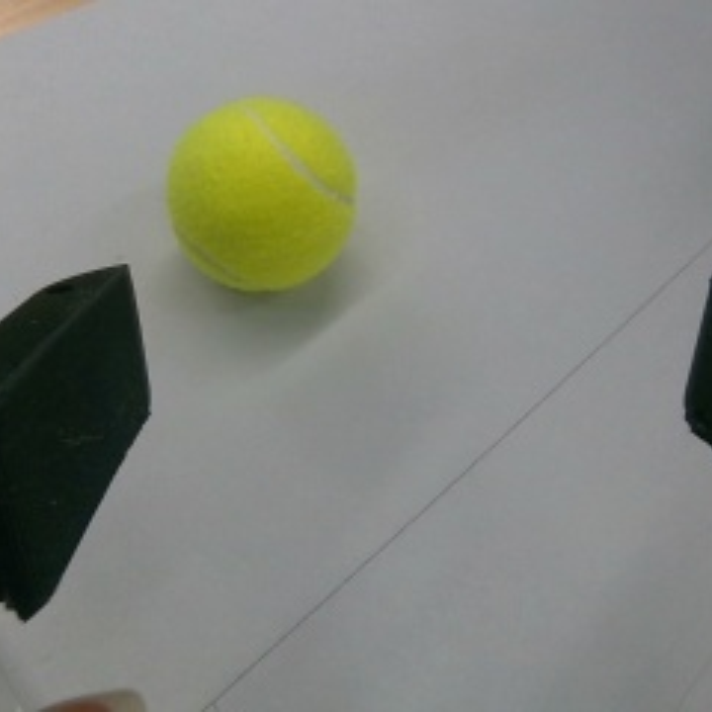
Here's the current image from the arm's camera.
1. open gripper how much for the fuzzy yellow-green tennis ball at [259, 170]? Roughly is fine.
About 6 cm
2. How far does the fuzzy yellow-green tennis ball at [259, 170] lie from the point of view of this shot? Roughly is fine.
About 20 cm
